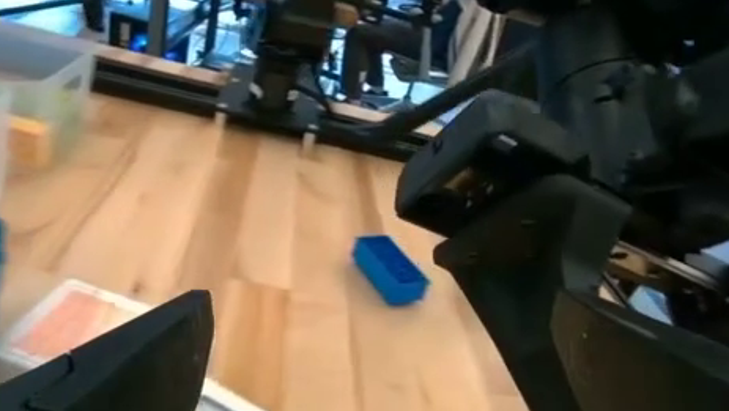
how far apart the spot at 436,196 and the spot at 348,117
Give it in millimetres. 546
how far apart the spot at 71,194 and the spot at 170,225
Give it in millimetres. 84
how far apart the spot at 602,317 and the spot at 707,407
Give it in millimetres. 24
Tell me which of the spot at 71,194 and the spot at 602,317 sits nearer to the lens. spot at 602,317
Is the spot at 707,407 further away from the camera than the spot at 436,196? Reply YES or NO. NO
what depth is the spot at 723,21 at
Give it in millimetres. 192
